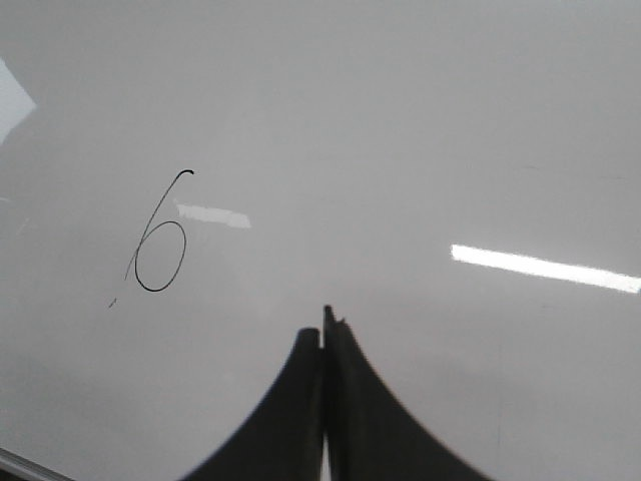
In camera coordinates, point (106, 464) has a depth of 18.1 in.
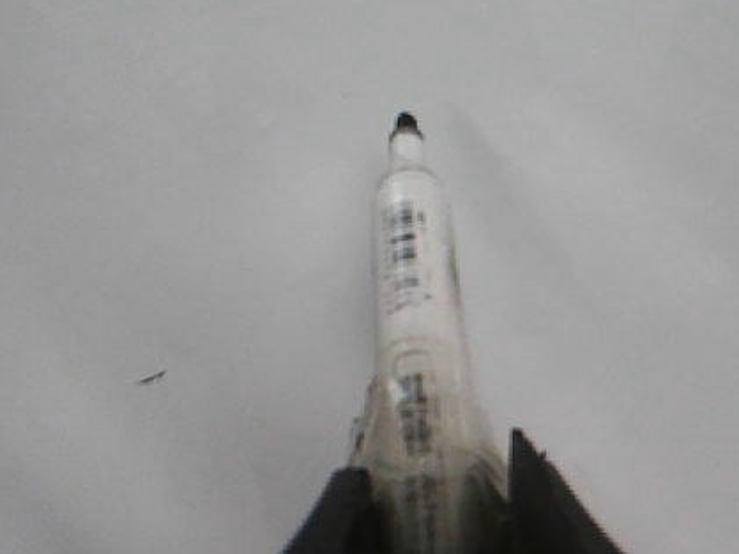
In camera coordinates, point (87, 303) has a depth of 11.4 in.
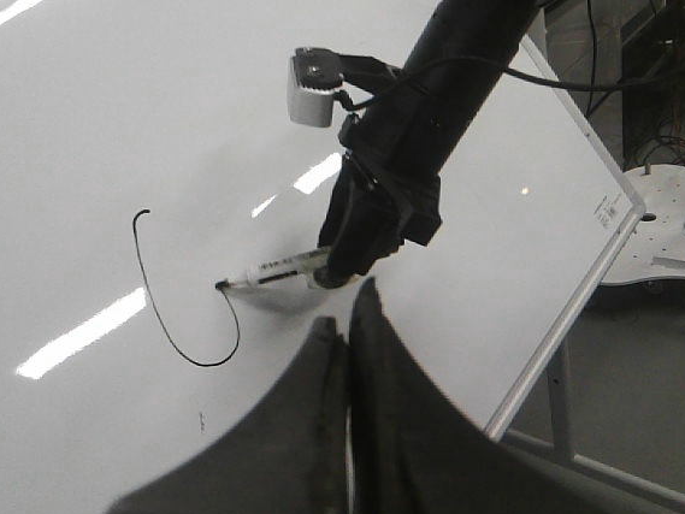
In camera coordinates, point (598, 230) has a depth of 27.4 in.
